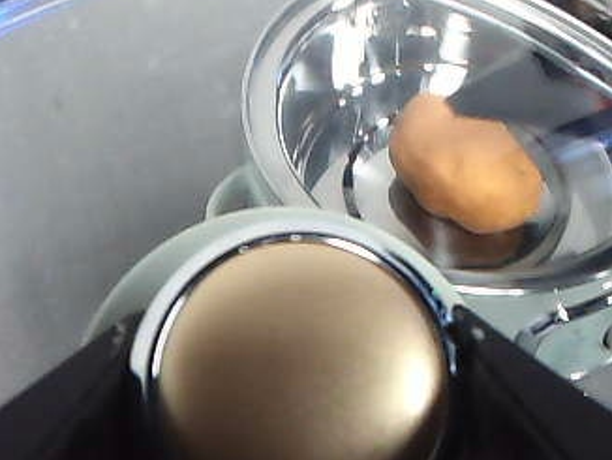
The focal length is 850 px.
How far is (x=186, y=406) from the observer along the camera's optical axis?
0.106m

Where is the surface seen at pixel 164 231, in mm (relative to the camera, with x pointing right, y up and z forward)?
(-91, -1, 550)

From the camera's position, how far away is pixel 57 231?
559mm

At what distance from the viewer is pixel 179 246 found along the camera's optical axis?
12.8 centimetres

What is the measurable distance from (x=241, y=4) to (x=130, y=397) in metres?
0.587

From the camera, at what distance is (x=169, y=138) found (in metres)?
0.584

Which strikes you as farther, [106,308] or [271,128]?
[271,128]

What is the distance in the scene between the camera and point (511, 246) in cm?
47.8

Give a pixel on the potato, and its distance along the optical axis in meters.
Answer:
(470, 166), 0.455 meters

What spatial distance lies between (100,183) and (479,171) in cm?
25.9

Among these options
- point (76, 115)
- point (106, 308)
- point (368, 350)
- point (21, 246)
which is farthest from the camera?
point (76, 115)

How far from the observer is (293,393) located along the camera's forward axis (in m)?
0.107

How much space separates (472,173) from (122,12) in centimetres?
34.8

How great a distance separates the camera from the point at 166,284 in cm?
11.3

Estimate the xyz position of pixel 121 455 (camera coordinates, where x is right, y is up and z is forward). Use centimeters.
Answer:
(-2.3, -2.8, 11.0)

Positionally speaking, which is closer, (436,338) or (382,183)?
(436,338)

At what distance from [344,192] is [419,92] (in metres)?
0.072

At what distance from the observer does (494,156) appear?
17.96 inches
